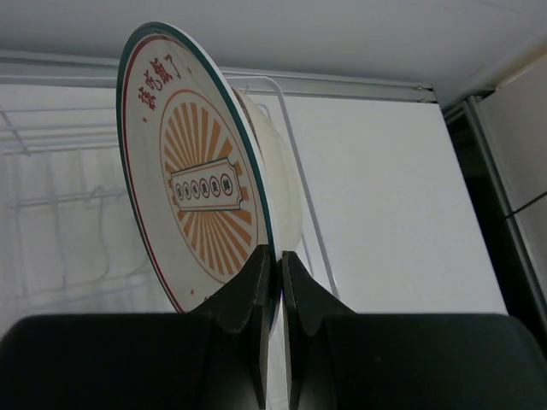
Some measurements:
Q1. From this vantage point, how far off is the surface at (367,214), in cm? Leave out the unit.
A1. 52.0

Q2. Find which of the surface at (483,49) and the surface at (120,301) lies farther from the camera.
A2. surface at (483,49)

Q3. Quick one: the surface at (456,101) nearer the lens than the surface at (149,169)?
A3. no

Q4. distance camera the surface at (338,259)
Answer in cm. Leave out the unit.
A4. 47.8

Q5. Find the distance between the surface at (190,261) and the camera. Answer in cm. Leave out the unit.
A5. 22.4

